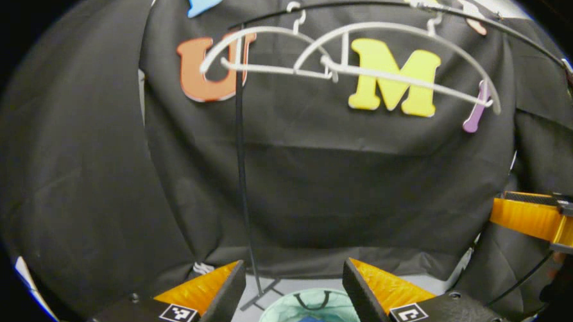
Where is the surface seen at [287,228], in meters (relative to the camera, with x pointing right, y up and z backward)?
(0.001, -0.322, -0.818)

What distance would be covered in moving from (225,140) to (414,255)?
1.154 meters

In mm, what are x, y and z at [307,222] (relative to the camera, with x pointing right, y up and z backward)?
(82, -280, -790)

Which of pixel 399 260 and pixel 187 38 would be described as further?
pixel 399 260

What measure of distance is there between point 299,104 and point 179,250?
104.0 cm

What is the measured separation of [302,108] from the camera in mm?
639

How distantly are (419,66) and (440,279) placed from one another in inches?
49.96

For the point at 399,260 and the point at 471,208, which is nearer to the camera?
the point at 471,208

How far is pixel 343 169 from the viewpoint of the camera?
2.229 feet

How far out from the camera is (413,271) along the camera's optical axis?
83.6 centimetres

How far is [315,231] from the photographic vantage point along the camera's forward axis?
31.77 inches

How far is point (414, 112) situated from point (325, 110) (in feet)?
1.010

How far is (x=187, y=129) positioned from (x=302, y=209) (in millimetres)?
569

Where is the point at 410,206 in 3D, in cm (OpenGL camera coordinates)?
(51.2, -20.4, -71.7)

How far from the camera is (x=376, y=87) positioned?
581 mm

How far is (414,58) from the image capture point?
1.652 feet

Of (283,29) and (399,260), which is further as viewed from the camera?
(399,260)

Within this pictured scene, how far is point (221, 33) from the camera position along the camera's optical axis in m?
0.573

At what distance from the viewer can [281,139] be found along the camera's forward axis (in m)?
0.678

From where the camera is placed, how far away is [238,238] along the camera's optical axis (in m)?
0.990

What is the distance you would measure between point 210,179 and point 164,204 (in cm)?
28.5
